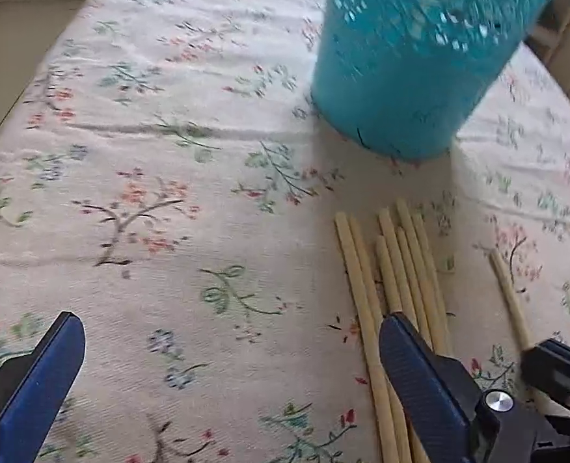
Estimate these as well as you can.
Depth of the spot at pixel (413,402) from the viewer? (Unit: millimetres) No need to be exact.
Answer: 93 millimetres
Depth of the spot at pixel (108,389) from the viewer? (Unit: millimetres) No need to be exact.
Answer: 122 millimetres
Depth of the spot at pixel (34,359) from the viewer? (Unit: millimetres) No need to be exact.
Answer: 79 millimetres
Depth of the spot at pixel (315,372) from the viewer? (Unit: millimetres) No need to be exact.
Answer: 146 millimetres
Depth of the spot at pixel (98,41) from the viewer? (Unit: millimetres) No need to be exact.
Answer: 232 millimetres
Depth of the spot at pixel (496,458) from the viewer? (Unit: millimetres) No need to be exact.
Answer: 59 millimetres
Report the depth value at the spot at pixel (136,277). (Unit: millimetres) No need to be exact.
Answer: 150 millimetres
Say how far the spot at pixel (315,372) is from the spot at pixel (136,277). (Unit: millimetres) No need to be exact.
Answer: 79 millimetres
